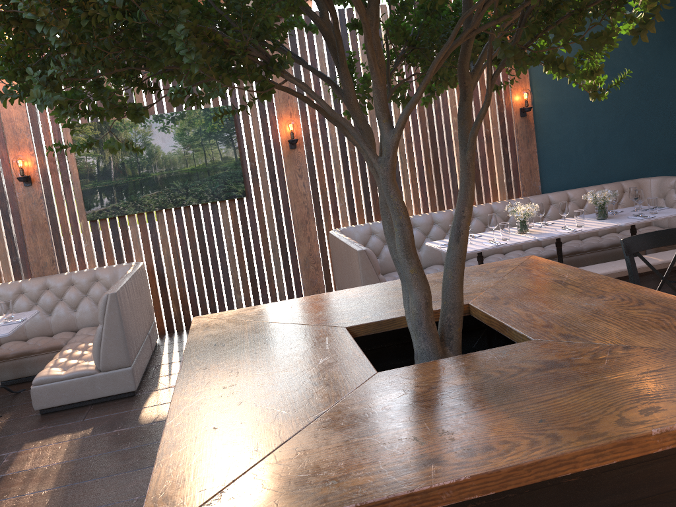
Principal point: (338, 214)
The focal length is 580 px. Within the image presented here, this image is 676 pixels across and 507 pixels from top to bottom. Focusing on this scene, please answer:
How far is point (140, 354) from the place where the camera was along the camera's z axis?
498 cm

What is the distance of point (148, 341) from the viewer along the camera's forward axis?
5.45 meters

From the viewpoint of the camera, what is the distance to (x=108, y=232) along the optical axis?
6153 millimetres

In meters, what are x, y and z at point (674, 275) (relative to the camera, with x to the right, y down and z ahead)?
(3.36, 0.61, 5.83)

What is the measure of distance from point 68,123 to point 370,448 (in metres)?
1.82

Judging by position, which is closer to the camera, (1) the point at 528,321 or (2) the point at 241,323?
(1) the point at 528,321

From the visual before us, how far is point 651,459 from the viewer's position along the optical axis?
1.39 meters

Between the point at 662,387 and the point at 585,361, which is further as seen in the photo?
the point at 585,361

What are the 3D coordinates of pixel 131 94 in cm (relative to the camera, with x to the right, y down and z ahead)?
(-216, -125, 609)

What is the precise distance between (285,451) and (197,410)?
1.36 feet

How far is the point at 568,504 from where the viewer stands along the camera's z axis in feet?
4.61

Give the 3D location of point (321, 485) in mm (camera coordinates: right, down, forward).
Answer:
(-35, 562, 1210)

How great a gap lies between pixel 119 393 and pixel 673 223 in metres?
6.00

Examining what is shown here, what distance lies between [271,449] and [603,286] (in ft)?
5.16

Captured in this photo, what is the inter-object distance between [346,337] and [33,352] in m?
4.35

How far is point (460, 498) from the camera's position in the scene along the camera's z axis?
1166 millimetres

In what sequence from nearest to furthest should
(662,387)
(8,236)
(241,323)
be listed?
1. (662,387)
2. (241,323)
3. (8,236)

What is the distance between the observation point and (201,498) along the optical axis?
1.23 metres

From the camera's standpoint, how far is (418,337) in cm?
200

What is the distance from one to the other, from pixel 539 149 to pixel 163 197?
4.38 m

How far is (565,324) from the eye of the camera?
1.96 metres

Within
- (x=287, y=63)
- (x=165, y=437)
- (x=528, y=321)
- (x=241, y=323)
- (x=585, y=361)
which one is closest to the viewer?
(x=165, y=437)

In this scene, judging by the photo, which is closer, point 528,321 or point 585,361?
point 585,361
